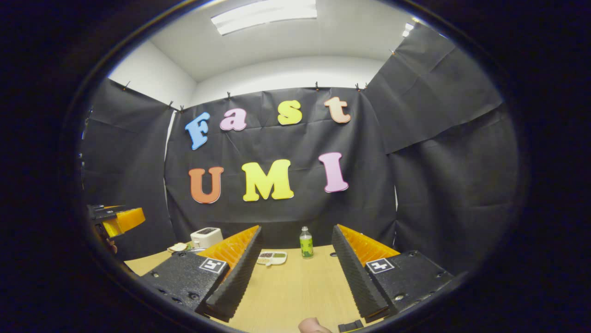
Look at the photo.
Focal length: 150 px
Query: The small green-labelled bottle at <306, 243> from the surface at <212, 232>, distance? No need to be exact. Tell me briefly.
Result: It's about 21 inches.
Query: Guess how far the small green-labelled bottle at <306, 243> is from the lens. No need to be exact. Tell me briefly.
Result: Its depth is about 26 inches.
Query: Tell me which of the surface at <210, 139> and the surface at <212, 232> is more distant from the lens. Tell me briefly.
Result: The surface at <210, 139>, by depth.
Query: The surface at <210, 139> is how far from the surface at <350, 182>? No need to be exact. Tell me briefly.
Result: Looks like 46 inches.
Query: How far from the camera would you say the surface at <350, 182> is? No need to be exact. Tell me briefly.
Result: It's roughly 40 inches from the lens.
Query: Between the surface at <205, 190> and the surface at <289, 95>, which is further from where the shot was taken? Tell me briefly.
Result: I'd go with the surface at <289, 95>.
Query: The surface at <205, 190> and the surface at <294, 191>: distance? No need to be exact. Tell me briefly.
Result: approx 27 inches
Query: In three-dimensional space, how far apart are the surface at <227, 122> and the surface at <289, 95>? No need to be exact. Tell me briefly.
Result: Close to 25 inches.
